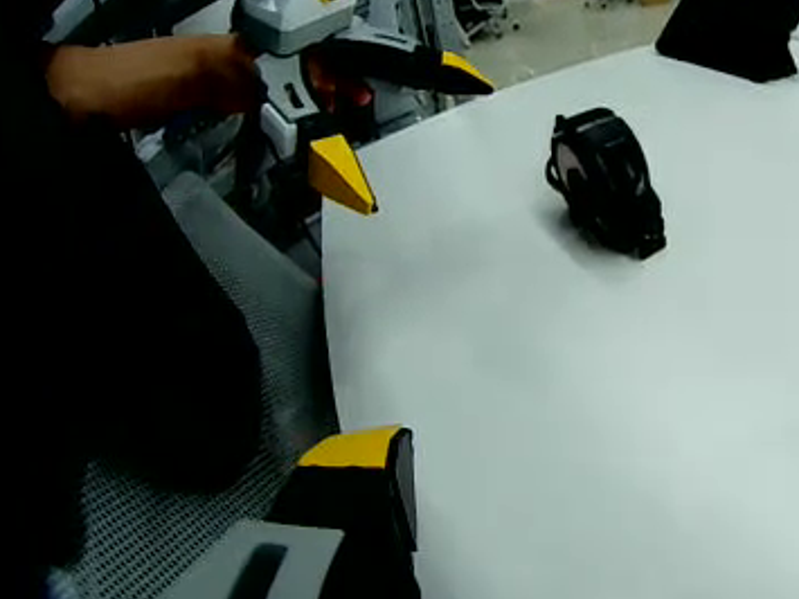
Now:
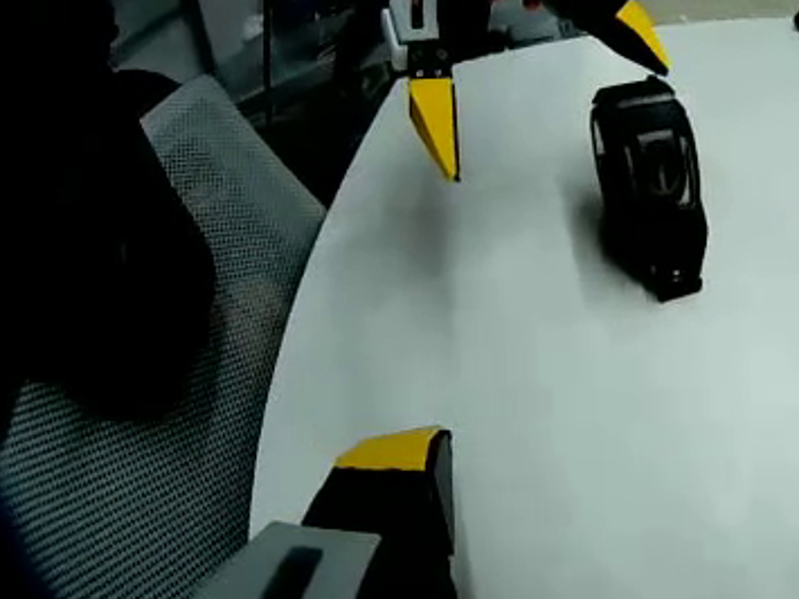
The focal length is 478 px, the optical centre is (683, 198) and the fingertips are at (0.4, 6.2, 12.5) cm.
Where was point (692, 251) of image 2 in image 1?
[656, 220]
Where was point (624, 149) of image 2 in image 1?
[595, 157]
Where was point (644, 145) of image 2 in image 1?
[611, 149]
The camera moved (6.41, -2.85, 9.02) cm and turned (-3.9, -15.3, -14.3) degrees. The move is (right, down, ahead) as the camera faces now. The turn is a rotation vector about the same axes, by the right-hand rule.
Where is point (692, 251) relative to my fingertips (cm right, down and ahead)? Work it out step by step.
Same point in image 1: (656, 220)
Lens distortion: small
Corrected for the turn = (656, 220) rotated by (3.9, 15.3, 14.3) degrees = (783, 196)
Shift in x = 783 − 692 = 91 px
Pixels from centre = 783 − 683 = 100 px
Depth = (focal length × move right − pixels from centre × move ahead) ÷ shift = (478 × 6.41 − 100 × 9.02) ÷ 91 = (3063.98 − 902) ÷ 91 = 2161.98 ÷ 91 = 23.8 cm
Right of the camera = (x − centre x) × depth ÷ focal length = (692 − 683) × 23.8 ÷ 478 = 0.4 cm
Down from the camera = (y − centre y) × depth ÷ focal length = (251 − 198) × 23.8 ÷ 478 = 2.6 cm
From the fingertips = (right, down, depth) − fingertips = (0.4, 2.6, 23.8) − (0.4, 6.2, 12.5) = (0.0, -3.6, 11.3) cm
Would closing now pinch that exact spot? no
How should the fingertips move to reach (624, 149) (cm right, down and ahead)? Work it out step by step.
Same point in image 1: (595, 157)
Lens distortion: small
Corrected for the turn = (595, 157) rotated by (3.9, 15.3, 14.3) degrees = (739, 120)
Shift in x = 739 − 624 = 115 px
Pixels from centre = 739 − 683 = 56 px
Depth = (focal length × move right − pixels from centre × move ahead) ÷ shift = (478 × 6.41 − 56 × 9.02) ÷ 115 = (3063.98 − 505.12) ÷ 115 = 2558.86 ÷ 115 = 22.3 cm
Right of the camera = (x − centre x) × depth ÷ focal length = (624 − 683) × 22.3 ÷ 478 = -2.8 cm
Down from the camera = (y − centre y) × depth ÷ focal length = (149 − 198) × 22.3 ÷ 478 = -2.3 cm
From the fingertips = (right, down, depth) − fingertips = (-2.8, -2.3, 22.3) − (0.4, 6.2, 12.5) = (-3.2, -8.5, 9.8) cm
Would closing now pinch that exact spot? no
